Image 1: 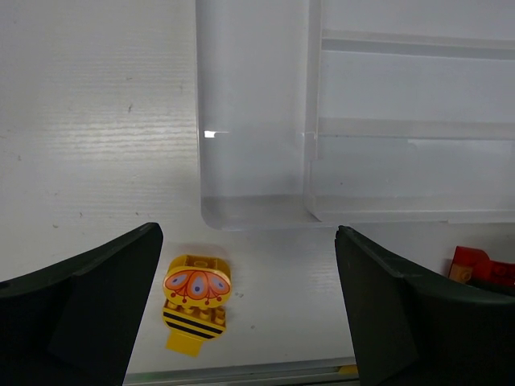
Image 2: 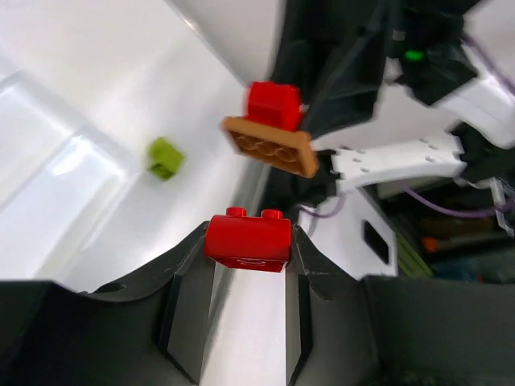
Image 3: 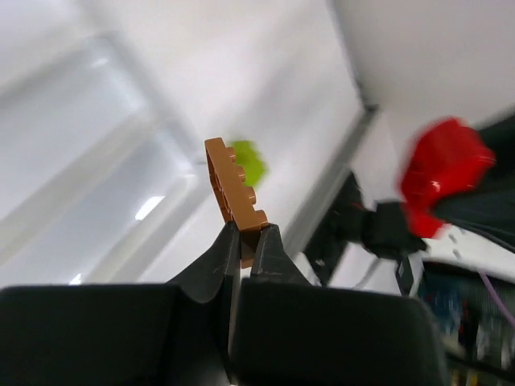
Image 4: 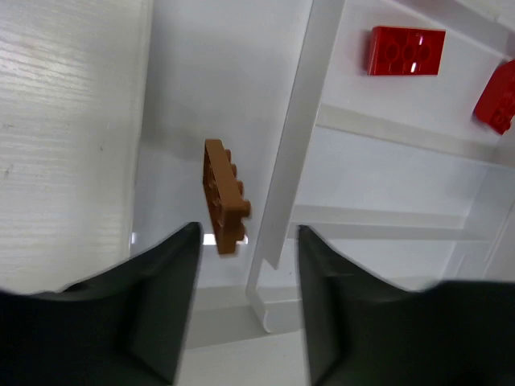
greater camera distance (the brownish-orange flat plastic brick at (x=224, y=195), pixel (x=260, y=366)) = Pixel (x=260, y=366)
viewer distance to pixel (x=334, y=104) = 23.9 centimetres
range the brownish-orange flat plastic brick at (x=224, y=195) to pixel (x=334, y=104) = 13.7 centimetres
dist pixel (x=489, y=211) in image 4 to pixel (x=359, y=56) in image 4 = 23.9 centimetres
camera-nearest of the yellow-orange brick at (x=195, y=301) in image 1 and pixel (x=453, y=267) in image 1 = The yellow-orange brick at (x=195, y=301) in image 1
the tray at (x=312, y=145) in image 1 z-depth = 30.8 centimetres
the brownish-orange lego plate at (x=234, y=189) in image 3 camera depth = 14.9 centimetres
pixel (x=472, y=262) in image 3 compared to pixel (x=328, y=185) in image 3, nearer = Pixel (x=472, y=262) in image 3
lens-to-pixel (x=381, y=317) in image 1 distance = 9.2 centimetres
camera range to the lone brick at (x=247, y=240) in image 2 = 11.7 centimetres
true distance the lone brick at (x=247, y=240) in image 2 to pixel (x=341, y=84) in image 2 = 14.3 centimetres
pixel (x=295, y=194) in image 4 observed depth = 21.4 centimetres
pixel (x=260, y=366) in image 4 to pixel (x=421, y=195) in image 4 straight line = 23.4 centimetres
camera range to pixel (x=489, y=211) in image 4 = 34.0 centimetres
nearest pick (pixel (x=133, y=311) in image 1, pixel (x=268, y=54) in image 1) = Pixel (x=133, y=311) in image 1
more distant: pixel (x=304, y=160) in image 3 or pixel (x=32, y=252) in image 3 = Pixel (x=304, y=160) in image 3
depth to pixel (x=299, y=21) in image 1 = 28.9 centimetres
